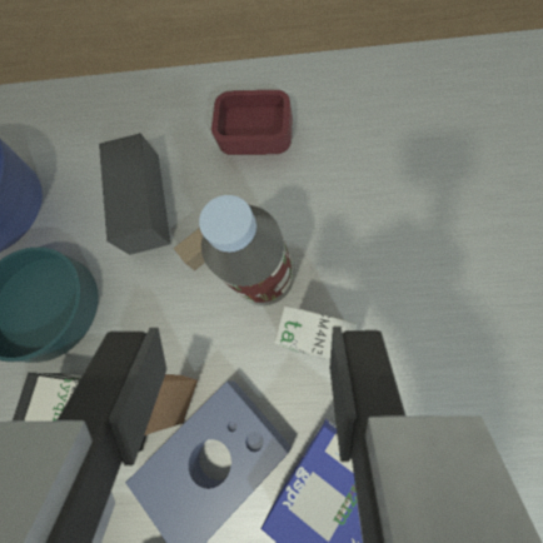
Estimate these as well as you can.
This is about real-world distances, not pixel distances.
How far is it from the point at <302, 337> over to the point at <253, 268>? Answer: 5.5 cm
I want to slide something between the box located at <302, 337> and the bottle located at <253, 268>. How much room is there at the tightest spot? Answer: 2.0 cm
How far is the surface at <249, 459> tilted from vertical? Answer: 90 deg
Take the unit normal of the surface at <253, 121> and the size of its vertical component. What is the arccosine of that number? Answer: 0 deg
